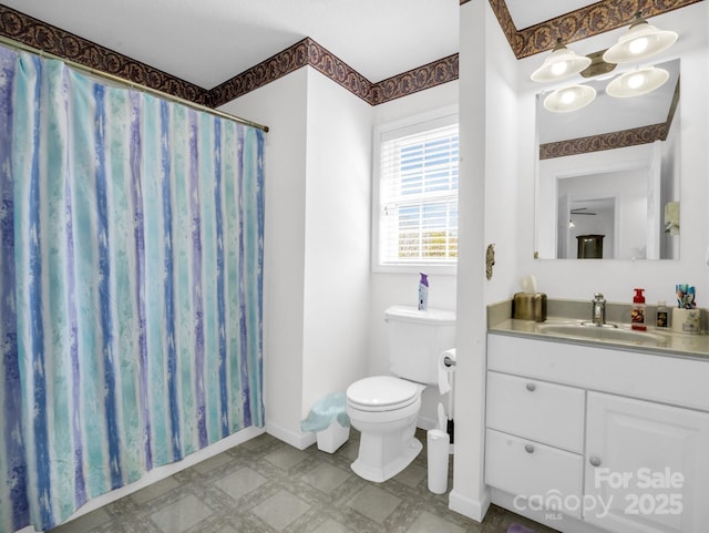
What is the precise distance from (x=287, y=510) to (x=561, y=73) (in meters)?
2.43

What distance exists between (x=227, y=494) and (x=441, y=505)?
1047 mm

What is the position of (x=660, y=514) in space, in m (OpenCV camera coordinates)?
(1.10, 0.89, 1.24)

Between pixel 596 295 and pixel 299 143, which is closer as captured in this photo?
pixel 596 295

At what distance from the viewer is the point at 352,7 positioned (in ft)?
5.97

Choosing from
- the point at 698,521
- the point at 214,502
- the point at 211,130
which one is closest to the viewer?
the point at 698,521

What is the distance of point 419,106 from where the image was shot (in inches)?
94.7

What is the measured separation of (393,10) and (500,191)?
1118mm

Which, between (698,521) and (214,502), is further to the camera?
(214,502)

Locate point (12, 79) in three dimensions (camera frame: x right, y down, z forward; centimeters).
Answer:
(-138, -76, 140)

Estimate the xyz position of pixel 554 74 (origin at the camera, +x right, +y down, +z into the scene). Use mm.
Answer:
(962, -922, 1667)

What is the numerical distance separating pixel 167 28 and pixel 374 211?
1680 mm

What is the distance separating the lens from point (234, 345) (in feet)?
7.22

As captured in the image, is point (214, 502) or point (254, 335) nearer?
point (214, 502)

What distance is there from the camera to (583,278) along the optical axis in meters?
1.82

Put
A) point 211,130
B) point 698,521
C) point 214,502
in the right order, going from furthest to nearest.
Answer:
point 211,130 → point 214,502 → point 698,521

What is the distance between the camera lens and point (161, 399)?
1855 millimetres

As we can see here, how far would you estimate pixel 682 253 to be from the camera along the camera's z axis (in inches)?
62.2

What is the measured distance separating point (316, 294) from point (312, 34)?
156 centimetres

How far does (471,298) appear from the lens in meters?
1.57

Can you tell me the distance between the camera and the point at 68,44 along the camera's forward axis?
6.72 ft

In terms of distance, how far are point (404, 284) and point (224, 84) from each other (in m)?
2.03

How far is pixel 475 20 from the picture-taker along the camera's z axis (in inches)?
59.8
